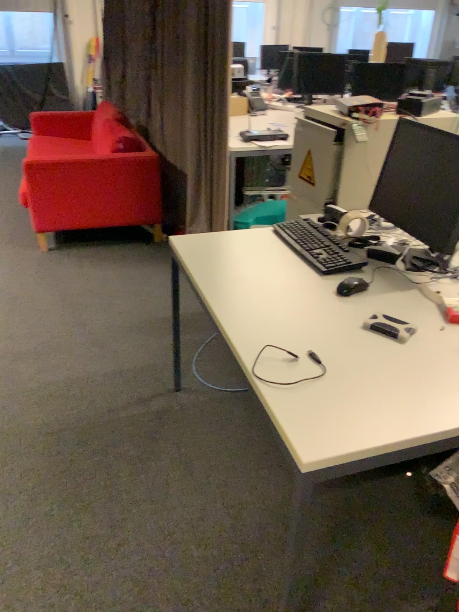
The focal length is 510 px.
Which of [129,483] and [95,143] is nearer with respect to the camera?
[129,483]

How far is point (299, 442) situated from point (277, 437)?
88cm

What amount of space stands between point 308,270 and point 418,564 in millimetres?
976

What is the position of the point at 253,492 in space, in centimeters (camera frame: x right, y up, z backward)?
(9, -68, -177)

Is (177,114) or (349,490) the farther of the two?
(177,114)

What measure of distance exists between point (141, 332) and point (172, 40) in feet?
6.31

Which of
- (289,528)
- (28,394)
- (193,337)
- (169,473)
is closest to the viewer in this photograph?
(289,528)

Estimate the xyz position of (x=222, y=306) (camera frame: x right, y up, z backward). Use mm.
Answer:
(-18, -19, -1469)

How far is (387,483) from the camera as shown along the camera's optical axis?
1813 millimetres

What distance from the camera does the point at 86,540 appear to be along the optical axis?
159 cm

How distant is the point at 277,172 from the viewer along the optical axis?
13.6 ft

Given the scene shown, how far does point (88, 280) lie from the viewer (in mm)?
3217

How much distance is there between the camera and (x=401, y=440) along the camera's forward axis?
102cm

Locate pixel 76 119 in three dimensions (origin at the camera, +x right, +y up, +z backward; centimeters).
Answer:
(-119, 140, -395)

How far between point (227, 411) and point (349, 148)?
4.13 ft

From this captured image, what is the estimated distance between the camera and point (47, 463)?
1863 mm

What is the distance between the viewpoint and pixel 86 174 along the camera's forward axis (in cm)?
344

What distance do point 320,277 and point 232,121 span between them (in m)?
2.80

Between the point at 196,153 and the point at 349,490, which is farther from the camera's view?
the point at 196,153

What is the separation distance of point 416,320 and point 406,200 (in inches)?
20.2

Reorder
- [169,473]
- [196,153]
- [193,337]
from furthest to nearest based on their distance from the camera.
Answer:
1. [196,153]
2. [193,337]
3. [169,473]

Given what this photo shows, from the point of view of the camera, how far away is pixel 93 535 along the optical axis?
1.61 meters

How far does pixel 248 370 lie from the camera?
1207mm
